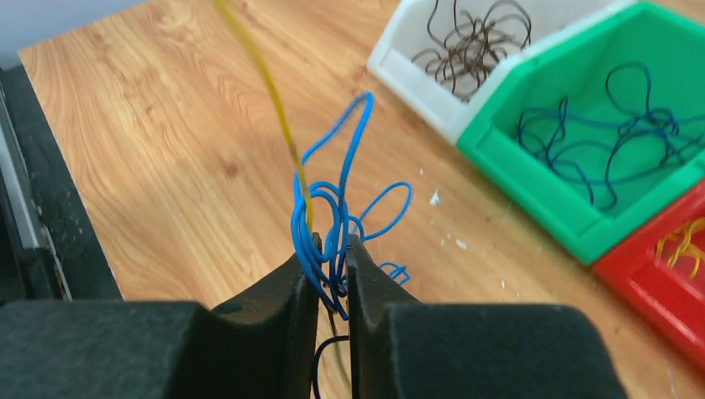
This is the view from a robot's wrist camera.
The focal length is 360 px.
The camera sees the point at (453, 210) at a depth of 0.274 m.
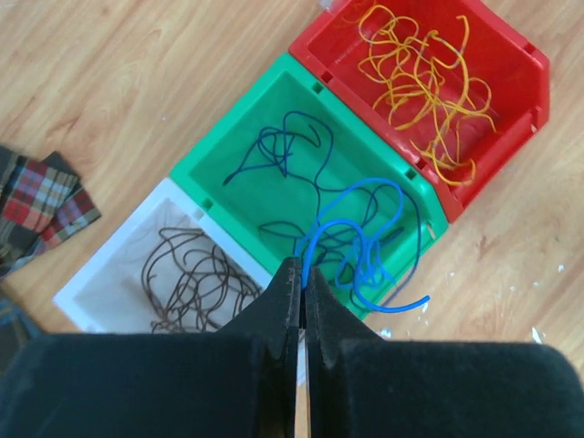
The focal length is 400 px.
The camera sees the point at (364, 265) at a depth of 0.320 m.
